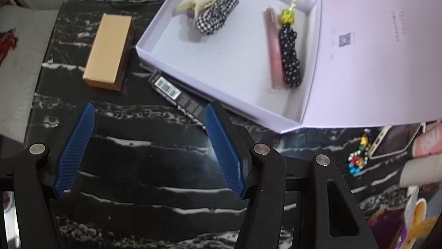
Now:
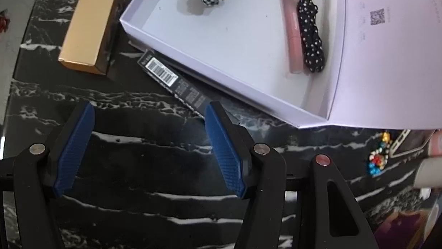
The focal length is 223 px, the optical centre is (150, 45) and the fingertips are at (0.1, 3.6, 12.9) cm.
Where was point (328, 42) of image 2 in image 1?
[305, 61]
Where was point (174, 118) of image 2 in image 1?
[176, 125]
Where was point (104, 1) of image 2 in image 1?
[121, 30]
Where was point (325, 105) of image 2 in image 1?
[299, 113]
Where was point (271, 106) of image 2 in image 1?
[256, 115]
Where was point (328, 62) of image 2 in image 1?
[304, 78]
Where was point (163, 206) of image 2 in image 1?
[168, 199]
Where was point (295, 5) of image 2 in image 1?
[277, 32]
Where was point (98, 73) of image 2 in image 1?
[114, 89]
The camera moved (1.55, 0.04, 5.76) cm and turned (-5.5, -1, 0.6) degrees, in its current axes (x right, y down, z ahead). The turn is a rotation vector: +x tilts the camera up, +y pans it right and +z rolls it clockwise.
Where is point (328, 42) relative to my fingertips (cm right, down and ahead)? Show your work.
Match in image 1: (305, 61)
Lens distortion: too large to triangulate
Depth by eye ≈ 20.0 cm
Right of the camera ≈ 21.1 cm
Down from the camera ≈ -0.4 cm
Offset = (right, down, depth) - fingertips = (21.1, -0.4, 20.0) - (0.1, 3.6, 12.9) = (21.0, -4.0, 7.1) cm
If I closed now, would that point be between the fingertips? no
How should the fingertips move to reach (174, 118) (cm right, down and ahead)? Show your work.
Match in image 1: (176, 125)
Lens distortion: too large to triangulate
Depth by eye ≈ 22.1 cm
Right of the camera ≈ 2.5 cm
Down from the camera ≈ 7.5 cm
Offset = (right, down, depth) - fingertips = (2.5, 7.5, 22.1) - (0.1, 3.6, 12.9) = (2.4, 3.9, 9.2) cm
If I closed now, would that point be between the fingertips? no
